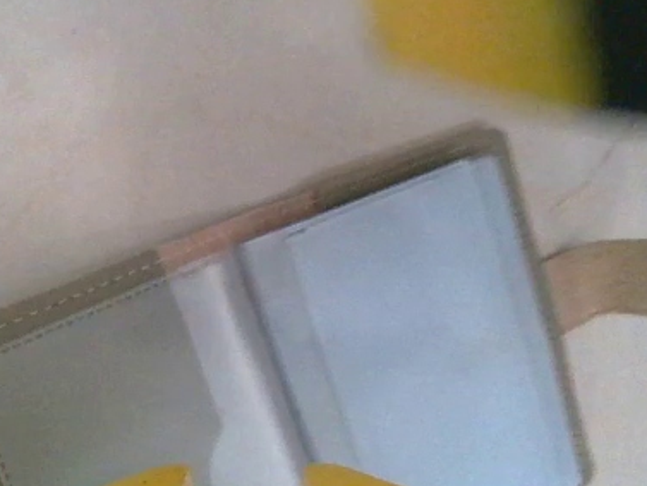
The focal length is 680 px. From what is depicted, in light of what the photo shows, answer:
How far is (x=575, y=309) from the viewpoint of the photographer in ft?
0.661

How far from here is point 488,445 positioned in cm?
18.4

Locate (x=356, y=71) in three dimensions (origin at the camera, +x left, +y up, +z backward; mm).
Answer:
(-8, 42, -169)

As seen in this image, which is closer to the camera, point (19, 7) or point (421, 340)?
point (19, 7)

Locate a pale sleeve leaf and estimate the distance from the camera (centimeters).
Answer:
(244, 479), 15.3 centimeters

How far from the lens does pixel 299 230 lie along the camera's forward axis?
0.162 meters

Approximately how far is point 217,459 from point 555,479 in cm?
10.0

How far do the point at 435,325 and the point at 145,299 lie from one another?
0.076 meters

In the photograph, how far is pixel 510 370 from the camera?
19.0cm

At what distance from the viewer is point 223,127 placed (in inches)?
6.05

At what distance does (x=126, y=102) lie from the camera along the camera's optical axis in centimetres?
14.3

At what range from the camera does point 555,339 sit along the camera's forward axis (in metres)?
0.198

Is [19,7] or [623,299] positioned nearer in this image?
[19,7]

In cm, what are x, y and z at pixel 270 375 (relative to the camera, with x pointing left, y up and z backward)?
(1.3, -3.1, -15.7)

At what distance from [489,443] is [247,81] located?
0.113 metres

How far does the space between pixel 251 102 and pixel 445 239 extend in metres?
0.063

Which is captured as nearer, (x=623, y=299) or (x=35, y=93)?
(x=35, y=93)

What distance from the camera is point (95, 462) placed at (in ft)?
0.455

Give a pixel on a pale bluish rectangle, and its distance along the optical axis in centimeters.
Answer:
(426, 335), 17.7 centimeters
